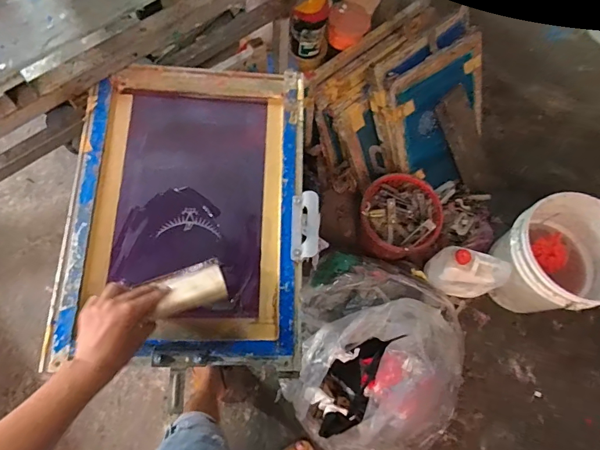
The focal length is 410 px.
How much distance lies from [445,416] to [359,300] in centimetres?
39.2

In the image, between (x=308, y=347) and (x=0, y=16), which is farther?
(x=308, y=347)

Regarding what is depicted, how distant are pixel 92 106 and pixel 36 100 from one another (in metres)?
0.084

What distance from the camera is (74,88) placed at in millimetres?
725

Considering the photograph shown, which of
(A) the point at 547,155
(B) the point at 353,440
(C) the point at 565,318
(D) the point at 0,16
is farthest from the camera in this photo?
(A) the point at 547,155

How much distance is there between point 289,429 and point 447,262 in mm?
683

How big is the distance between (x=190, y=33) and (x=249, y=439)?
1.104m

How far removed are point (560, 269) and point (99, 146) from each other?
1289 millimetres

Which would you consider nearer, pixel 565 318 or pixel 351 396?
pixel 351 396

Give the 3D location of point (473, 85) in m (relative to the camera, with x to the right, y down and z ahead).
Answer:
(0.520, -0.417, 1.232)

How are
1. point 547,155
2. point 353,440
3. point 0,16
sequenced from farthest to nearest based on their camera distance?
point 547,155 → point 353,440 → point 0,16

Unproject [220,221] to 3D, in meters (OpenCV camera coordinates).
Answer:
(-0.142, -0.006, 0.738)

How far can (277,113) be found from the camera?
78.5 centimetres

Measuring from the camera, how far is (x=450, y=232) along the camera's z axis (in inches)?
51.17

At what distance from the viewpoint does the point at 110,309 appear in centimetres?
53.9

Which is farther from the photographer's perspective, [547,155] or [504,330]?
[547,155]

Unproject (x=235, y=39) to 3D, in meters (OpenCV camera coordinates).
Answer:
(-0.134, -0.385, 0.852)

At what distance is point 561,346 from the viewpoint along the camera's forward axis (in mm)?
1267

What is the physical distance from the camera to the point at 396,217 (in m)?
1.270

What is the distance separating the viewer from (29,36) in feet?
2.215

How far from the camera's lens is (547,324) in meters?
1.314

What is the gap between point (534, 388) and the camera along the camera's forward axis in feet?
4.122

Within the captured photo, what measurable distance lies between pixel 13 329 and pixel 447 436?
54.47 inches
